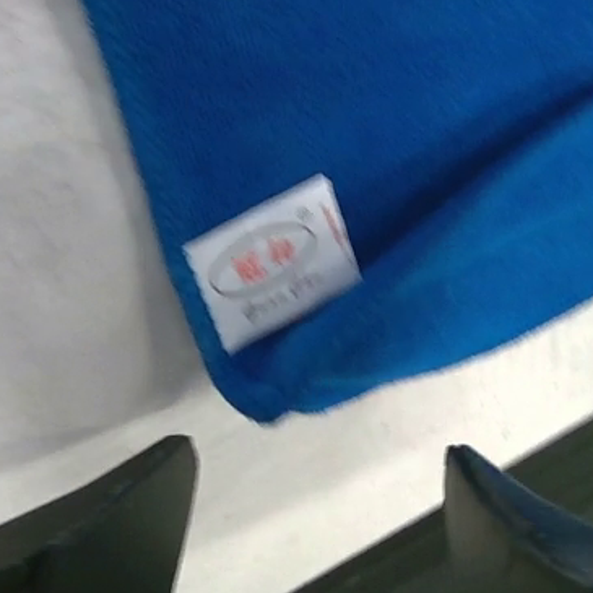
Input: Is the width of the small white care label above 6.9 cm?
Output: no
Input: Find the distance between the blue towel and the camera. In cm, please.
Output: 16.3
Input: Please tell me the depth of the small white care label as seen from the camera. In cm, please.
Output: 15.1
Input: Checking: how far is the blue towel at pixel (523, 143) from the small white care label at pixel (273, 262)? In cm, please.
Output: 7.2
